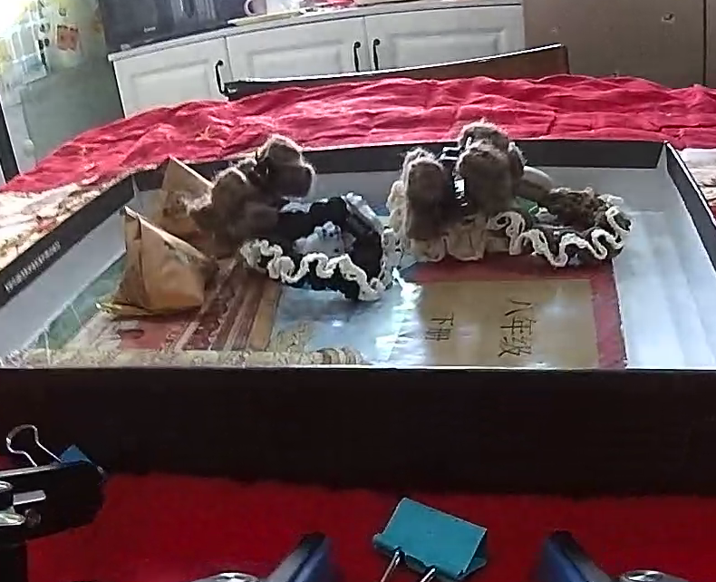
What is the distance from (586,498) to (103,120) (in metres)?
2.40

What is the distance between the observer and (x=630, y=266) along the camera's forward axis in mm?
272

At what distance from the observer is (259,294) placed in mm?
301

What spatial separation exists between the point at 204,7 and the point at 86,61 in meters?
0.51

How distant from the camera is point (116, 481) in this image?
8.31 inches

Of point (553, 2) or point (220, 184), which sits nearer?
point (220, 184)

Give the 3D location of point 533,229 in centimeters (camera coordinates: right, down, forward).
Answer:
(7.3, -2.7, 27.9)

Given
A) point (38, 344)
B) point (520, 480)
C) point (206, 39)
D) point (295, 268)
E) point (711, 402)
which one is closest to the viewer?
point (711, 402)

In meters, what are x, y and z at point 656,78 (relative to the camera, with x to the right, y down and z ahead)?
(0.631, -0.483, 1.324)

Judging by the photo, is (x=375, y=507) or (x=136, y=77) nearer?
(x=375, y=507)

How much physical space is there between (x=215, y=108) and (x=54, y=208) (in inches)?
9.19

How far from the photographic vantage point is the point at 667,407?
15.2 centimetres

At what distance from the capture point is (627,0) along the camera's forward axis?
1.27 meters

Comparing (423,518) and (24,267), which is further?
(24,267)

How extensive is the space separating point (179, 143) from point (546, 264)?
44.2 centimetres

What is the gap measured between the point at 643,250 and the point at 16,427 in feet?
0.87

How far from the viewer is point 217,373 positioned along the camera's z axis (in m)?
0.18

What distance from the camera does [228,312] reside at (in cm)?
29.2

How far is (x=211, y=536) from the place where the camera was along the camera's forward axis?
18.3 cm

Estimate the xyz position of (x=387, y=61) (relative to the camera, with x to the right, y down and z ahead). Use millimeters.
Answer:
(72, -661, 1864)

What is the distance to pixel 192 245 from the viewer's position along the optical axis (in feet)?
1.01

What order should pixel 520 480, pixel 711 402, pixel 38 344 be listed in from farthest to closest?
pixel 38 344 > pixel 520 480 > pixel 711 402

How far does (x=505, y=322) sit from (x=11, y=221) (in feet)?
1.50
